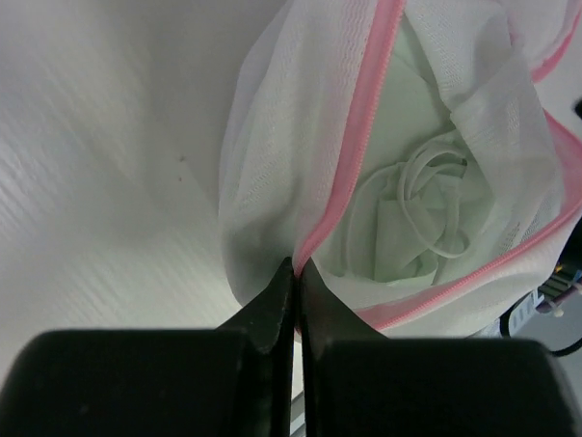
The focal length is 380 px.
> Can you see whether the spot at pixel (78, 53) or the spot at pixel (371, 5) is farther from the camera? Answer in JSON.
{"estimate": "spot at pixel (78, 53)"}
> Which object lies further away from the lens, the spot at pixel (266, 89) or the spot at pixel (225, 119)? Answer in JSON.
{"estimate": "spot at pixel (225, 119)"}
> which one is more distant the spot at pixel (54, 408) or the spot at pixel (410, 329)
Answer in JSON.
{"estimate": "spot at pixel (410, 329)"}
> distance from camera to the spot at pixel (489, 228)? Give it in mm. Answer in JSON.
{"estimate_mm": 186}
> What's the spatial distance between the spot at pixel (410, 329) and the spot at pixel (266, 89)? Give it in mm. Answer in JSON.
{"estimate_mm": 113}
